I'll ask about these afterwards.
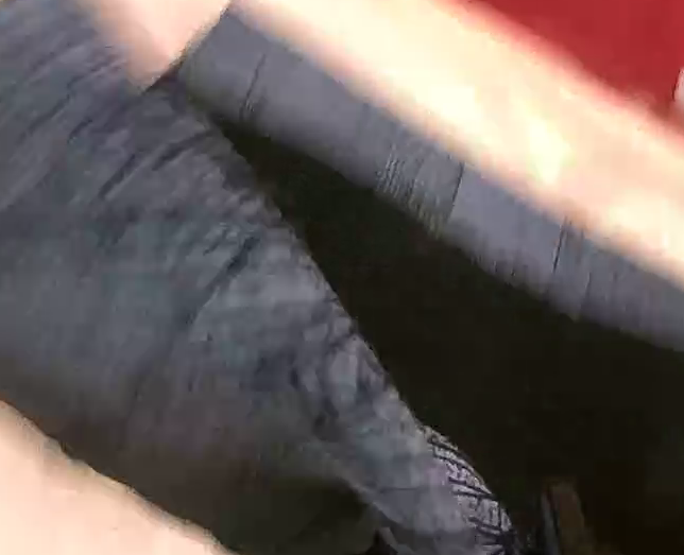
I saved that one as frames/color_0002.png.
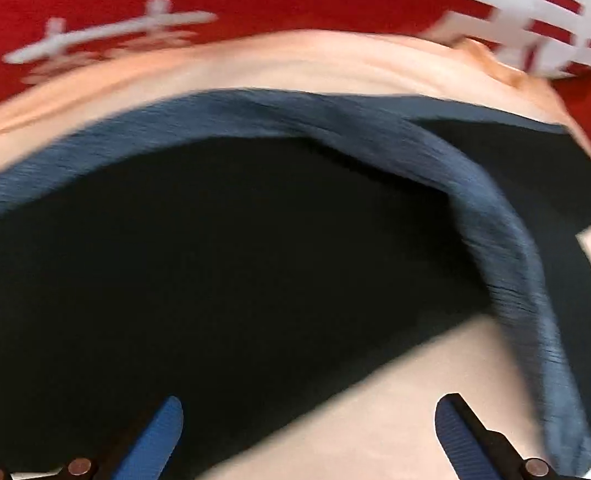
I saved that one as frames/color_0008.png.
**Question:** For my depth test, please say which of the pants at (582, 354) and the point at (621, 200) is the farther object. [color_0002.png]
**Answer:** The point at (621, 200).

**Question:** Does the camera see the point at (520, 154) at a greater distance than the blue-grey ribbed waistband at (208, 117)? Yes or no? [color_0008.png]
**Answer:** Yes.

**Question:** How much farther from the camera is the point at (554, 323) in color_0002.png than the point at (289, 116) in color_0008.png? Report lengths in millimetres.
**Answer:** 90 millimeters.

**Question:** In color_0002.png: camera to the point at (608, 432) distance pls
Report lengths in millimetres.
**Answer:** 290 millimeters.

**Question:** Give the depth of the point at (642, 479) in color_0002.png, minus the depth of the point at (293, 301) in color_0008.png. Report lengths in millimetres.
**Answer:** 108 millimeters.

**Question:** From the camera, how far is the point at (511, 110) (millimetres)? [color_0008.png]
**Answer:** 312 millimeters.

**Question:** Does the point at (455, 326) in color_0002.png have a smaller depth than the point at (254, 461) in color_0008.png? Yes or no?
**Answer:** No.

